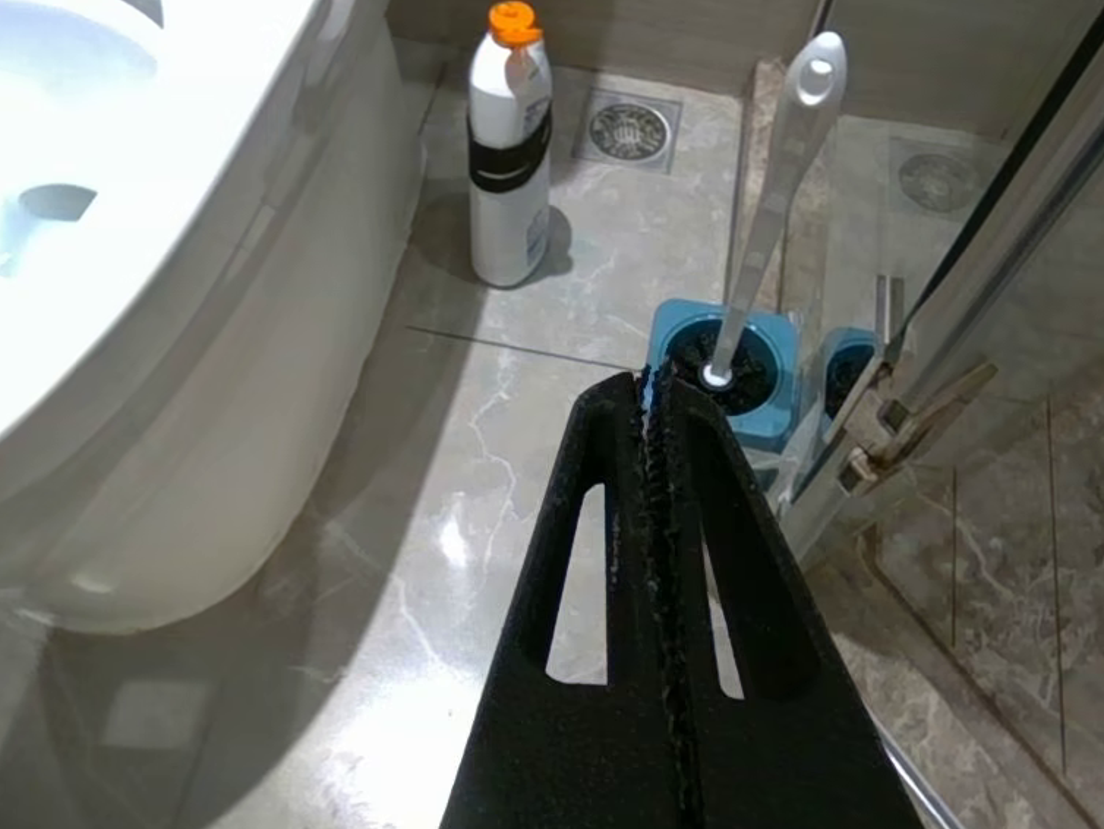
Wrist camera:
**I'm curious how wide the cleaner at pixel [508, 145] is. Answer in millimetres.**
~62 millimetres.

